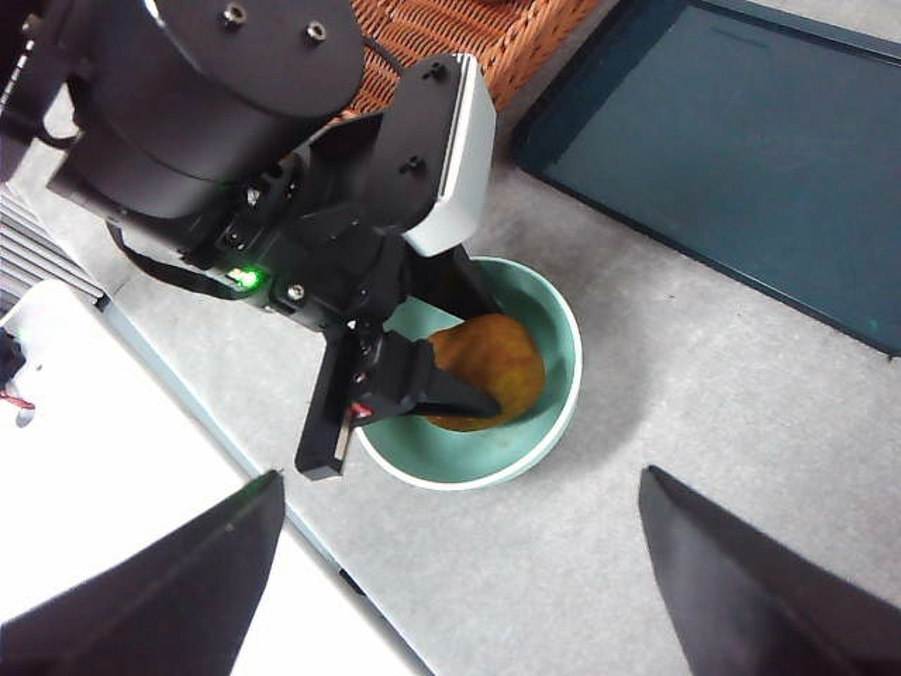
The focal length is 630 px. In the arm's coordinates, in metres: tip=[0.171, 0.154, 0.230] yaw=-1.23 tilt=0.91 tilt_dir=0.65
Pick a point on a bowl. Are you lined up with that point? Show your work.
Bowl: at (555, 409)
Where the gripper would land if lowered vertically: (619, 595)
Offset right in the image ~ -0.018 m
Offset up in the image ~ 0.083 m
Image right, in the arm's axes = (cos(yaw), sin(yaw)) = (cos(-1.23), sin(-1.23)) = (0.334, -0.942)
Image up, in the arm's axes = (-sin(yaw), cos(yaw)) = (0.942, 0.334)
Move = offset right * image right + offset up * image up = -0.018 * (0.334, -0.942) + 0.083 * (0.942, 0.334) = (0.072, 0.045) m
New position = tip + move = (0.171, 0.154) + (0.072, 0.045) = (0.243, 0.199) m
Length of the move = sqrt(0.072**2 + 0.045**2) = 0.085 m
Lined up (within 0.02 m)? 0.085 >= 0.02, so no
